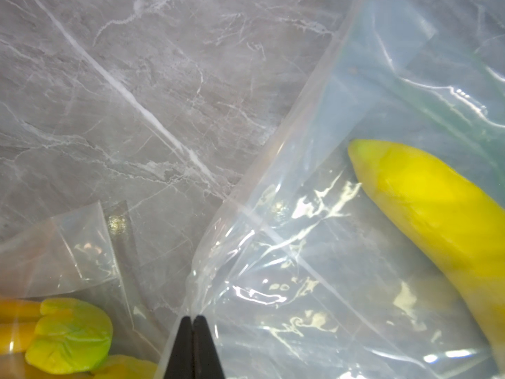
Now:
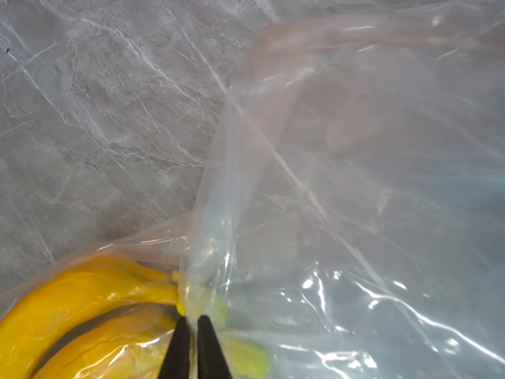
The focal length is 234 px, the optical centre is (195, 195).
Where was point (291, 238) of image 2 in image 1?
[175, 211]
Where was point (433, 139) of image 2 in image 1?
[321, 59]
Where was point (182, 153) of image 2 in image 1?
[30, 133]
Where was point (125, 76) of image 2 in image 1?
out of view
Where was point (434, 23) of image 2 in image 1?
out of view
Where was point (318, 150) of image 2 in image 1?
[194, 97]
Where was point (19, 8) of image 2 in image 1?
out of view
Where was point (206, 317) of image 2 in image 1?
on the gripper
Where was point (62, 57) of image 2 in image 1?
out of view
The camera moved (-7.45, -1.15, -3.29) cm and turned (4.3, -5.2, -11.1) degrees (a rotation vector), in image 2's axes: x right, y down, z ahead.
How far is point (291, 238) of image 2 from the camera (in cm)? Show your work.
Match in image 1: (175, 211)
Lens distortion: small
Corrected for the turn = (175, 211) rotated by (-4.3, 5.2, 11.1) degrees = (192, 226)
Disparity in x = 192 - 291 = -99 px
Pixels from centre = 192 - 195 = -3 px
Depth = (focal length × move right - pixels from centre × move ahead) / disparity = (234 × (-7.45) - (-3) × (-3.29)) / (-99) = (-1743.3 - 9.87) / (-99) = -1753.17 / (-99) = 17.7 cm
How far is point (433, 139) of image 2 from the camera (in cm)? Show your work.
Match in image 1: (321, 59)
Lens distortion: small, but non-square pixels can throw off triangulation
Depth ≈ 17.6 cm
